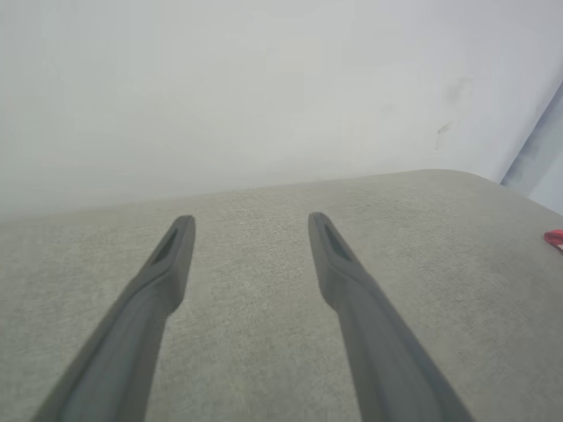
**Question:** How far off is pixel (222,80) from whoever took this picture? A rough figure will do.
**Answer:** 42 cm

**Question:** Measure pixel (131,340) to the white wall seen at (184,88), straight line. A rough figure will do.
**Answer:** 41 cm

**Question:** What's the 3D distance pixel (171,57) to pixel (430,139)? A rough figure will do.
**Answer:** 66 cm

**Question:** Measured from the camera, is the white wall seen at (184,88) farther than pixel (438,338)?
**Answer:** Yes

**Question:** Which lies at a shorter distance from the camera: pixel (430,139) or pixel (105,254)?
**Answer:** Pixel (105,254)

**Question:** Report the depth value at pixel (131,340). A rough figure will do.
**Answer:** 6 cm

